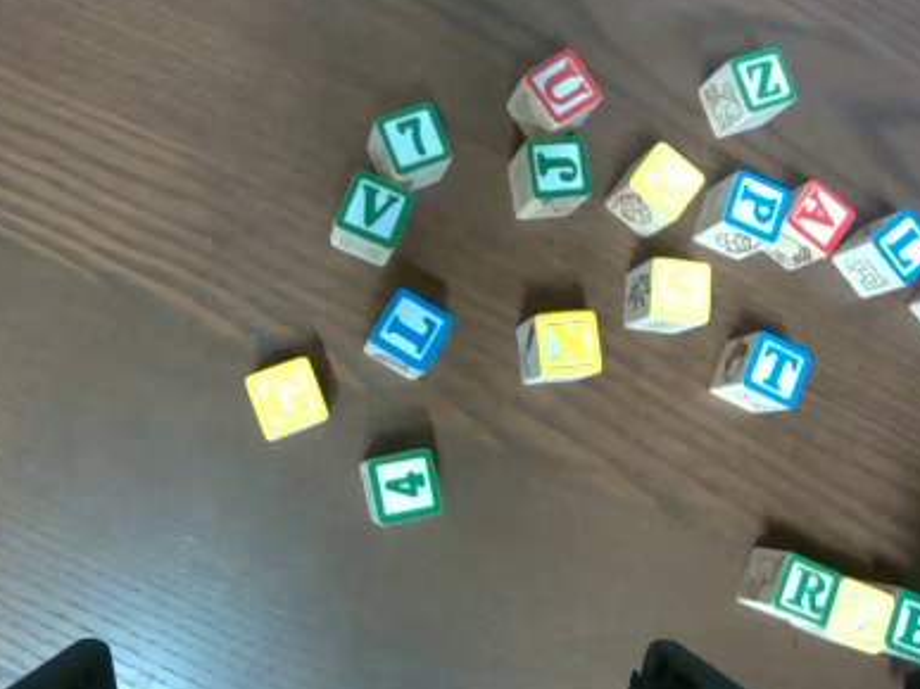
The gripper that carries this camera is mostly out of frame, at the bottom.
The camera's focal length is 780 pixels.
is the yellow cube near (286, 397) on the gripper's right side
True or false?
False

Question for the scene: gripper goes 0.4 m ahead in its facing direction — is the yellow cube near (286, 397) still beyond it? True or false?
False

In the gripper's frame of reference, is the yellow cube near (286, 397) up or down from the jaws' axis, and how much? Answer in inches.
down by 2.9

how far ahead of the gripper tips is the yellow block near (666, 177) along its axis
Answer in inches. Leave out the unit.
12.5

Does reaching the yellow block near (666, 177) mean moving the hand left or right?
right

